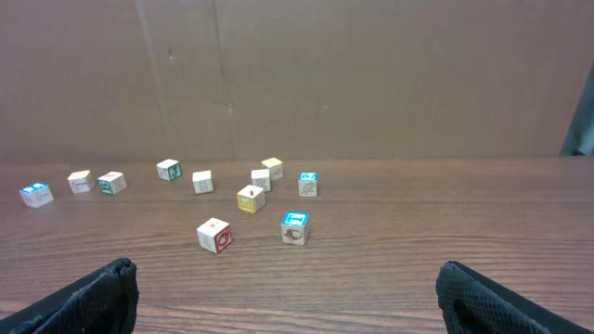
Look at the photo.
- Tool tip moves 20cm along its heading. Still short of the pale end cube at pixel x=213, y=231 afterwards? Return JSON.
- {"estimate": true}
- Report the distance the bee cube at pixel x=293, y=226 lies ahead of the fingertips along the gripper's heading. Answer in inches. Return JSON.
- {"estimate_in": 9.6}
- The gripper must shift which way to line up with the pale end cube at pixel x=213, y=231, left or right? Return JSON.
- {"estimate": "left"}
